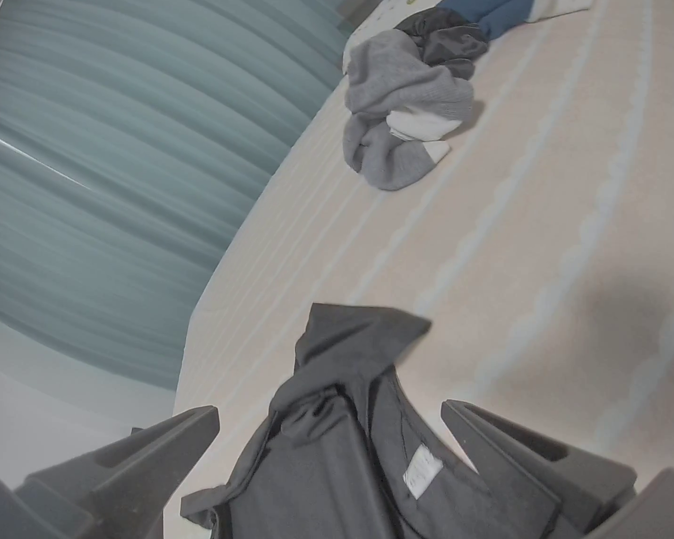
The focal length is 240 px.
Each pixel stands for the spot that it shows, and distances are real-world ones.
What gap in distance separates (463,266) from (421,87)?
201mm

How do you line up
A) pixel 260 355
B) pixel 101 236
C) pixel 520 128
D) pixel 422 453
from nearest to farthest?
pixel 422 453 → pixel 520 128 → pixel 260 355 → pixel 101 236

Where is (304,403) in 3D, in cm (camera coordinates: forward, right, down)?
(21.0, -3.0, 12.6)

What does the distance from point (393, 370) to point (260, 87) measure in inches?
57.80

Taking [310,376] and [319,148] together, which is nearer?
[310,376]

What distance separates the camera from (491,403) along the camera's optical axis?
0.12 meters

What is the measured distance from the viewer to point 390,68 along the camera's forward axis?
24.6 cm

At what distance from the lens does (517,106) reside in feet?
0.64

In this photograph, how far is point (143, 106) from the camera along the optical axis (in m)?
0.93

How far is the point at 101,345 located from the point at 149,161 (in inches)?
62.67

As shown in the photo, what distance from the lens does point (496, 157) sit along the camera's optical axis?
196mm

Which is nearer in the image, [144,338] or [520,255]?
[520,255]

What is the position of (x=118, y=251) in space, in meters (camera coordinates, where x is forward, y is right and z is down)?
(1.222, -1.391, -0.142)

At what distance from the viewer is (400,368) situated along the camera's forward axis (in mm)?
184

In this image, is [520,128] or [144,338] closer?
[520,128]

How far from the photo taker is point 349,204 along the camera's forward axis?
0.36 metres

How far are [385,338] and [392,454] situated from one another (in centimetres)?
8.7

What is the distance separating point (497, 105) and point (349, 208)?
236 millimetres

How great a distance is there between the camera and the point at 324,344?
0.24 metres

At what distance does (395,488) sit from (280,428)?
14.2cm

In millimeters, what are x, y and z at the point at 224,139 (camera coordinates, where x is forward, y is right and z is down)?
(1176, -602, -719)

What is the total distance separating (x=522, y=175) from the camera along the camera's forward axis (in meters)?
0.17

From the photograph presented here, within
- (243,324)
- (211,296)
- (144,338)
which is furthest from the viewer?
(144,338)
